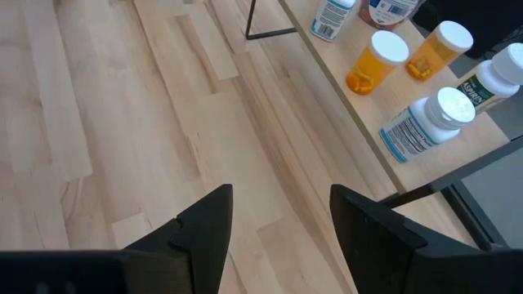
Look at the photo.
<question>Output the position of the white bottle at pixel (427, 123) minus the position of the fingertips, along camera axes x right, y down, z forward, in mm.</question>
<answer>(154, -43, 147)</answer>
